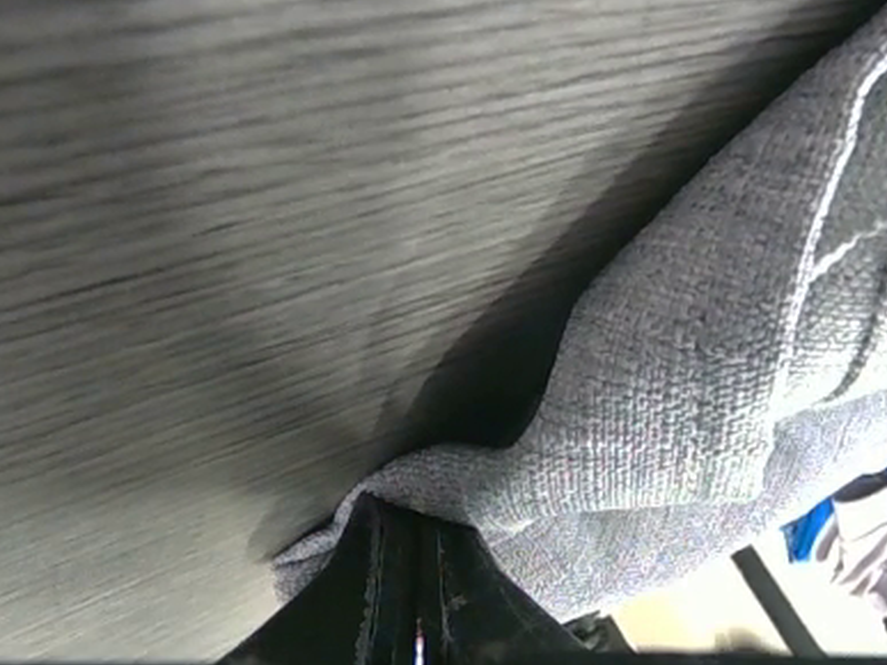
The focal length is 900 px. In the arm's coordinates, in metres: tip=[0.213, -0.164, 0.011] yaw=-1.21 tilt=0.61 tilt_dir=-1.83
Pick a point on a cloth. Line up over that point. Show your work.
Cloth: pixel (798, 317)
Going straight down, the gripper lands at: (398, 475)
Gap right in the picture ≈ 0.038 m
Gap up in the picture ≈ 0.063 m
Picture right, in the arm's axes = (cos(yaw), sin(yaw)) = (cos(-1.21), sin(-1.21)) = (0.353, -0.936)
Picture up, in the arm's axes = (-sin(yaw), cos(yaw)) = (0.936, 0.353)
Move = gap right × picture right + gap up × picture up = 0.038 × (0.353, -0.936) + 0.063 × (0.936, 0.353) = (0.072, -0.013) m
Goal = tip + move = (0.213, -0.164) + (0.072, -0.013) = (0.285, -0.177) m
Length of the move = √(0.072² + (-0.013)²) = 0.073 m
Already lined up (within 0.02 m)? 0.073 ≥ 0.02, so no
